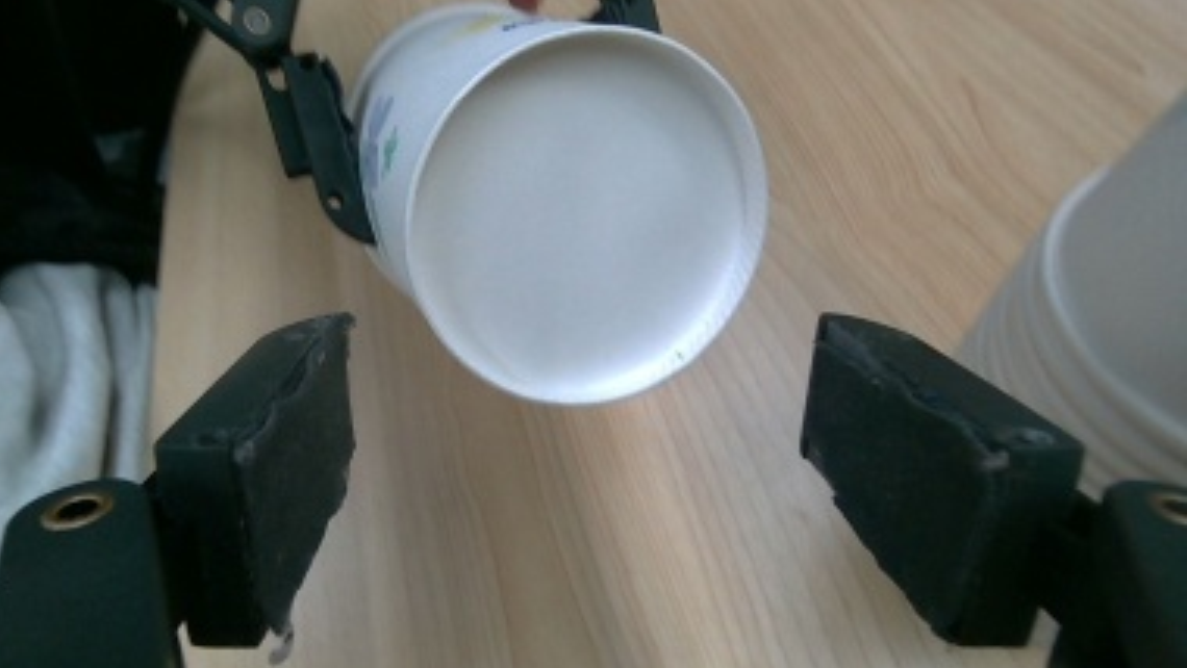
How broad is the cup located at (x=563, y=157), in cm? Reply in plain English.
7.6cm or so.

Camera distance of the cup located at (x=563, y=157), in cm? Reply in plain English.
It's about 11.8cm away.

